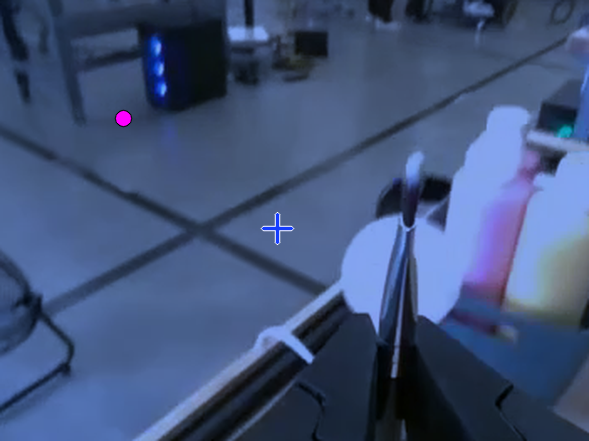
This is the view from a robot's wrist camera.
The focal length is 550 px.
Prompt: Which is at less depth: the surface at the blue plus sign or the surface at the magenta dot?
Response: The surface at the blue plus sign.

